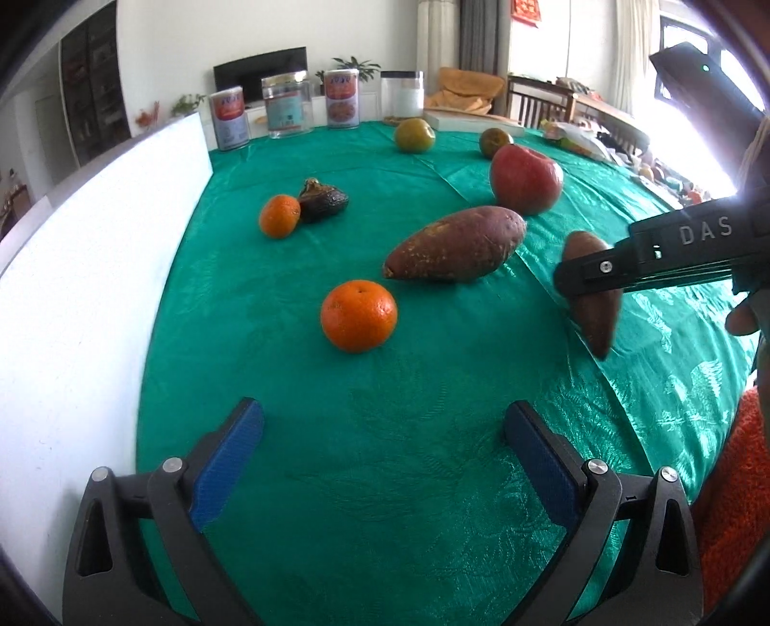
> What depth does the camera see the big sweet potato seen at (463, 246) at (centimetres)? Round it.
approx. 15 centimetres
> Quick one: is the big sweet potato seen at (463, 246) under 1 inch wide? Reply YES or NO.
NO
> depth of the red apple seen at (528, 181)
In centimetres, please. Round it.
approx. 20 centimetres
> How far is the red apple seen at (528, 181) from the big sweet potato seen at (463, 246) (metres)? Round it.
approx. 0.12 metres
